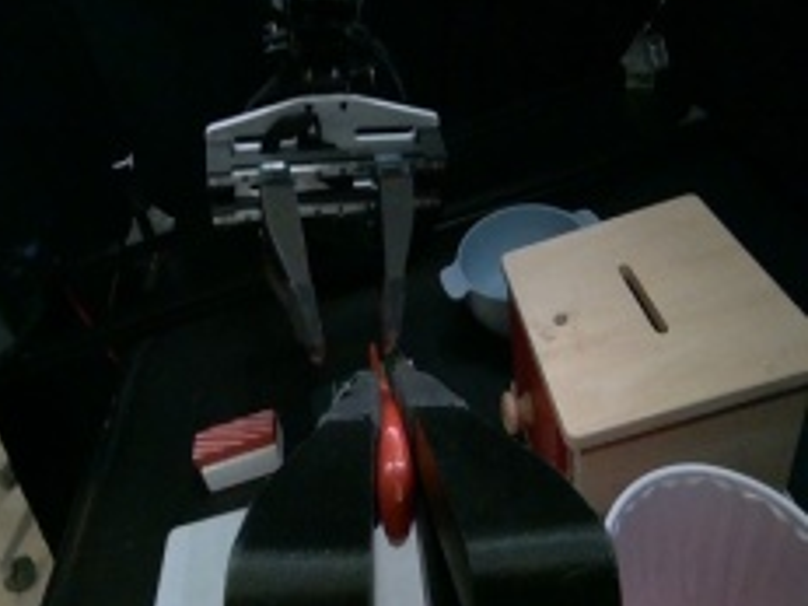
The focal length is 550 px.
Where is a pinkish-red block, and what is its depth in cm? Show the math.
Location: (236, 453)
Edges: (194, 465), (280, 436)
Size in pixels = √((280 - 194)² + (465 - 436)²) = 91 px
Actual size ≈ 8.3 cm
Distance = focal length · actual size / size in pixels = 550 · 8.3 / 91 = 50.2 cm
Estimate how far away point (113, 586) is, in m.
0.470
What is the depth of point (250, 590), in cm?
7.1
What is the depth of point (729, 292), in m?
0.346
